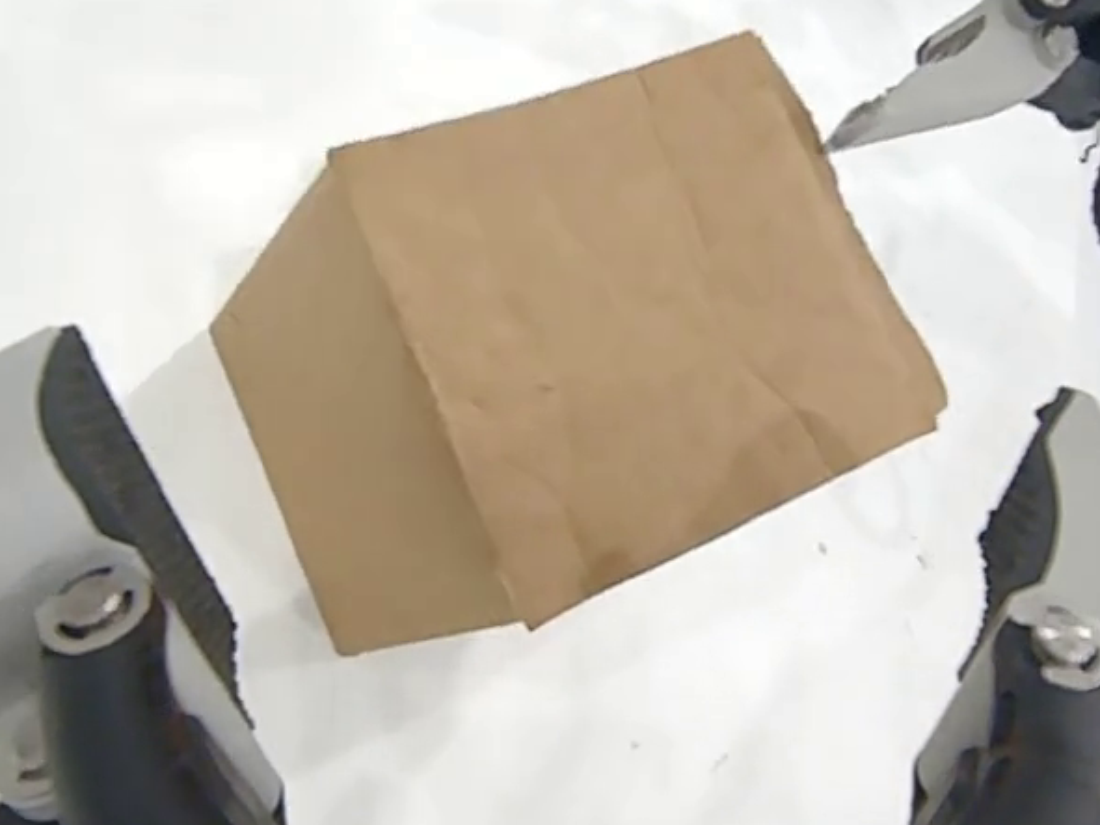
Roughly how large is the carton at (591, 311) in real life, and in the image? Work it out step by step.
Physical span ≈ 12.9 cm
Edges: (267, 473), (838, 188)
Apparent span = √((838 − 267)² + (473 − 188)²) = 638 px
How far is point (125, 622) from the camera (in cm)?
7.4
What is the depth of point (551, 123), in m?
0.151
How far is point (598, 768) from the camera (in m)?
0.222
